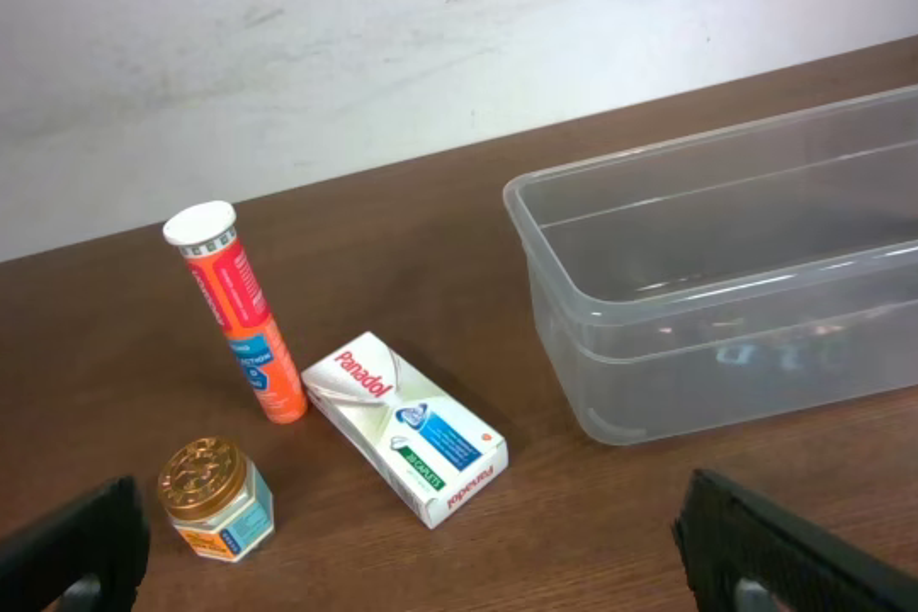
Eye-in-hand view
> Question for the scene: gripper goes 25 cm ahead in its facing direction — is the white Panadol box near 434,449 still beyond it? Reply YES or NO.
NO
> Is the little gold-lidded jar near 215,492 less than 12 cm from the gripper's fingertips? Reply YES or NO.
NO
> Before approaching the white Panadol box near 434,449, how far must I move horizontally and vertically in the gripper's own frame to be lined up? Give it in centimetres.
right by 0.8 cm, down by 10.7 cm
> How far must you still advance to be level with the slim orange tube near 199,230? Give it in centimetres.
17.4 cm
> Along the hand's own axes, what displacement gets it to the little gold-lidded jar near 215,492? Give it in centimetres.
left by 8.9 cm, down by 10.8 cm, forward by 11.1 cm
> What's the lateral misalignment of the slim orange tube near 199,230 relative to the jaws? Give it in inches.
left by 4.0 in
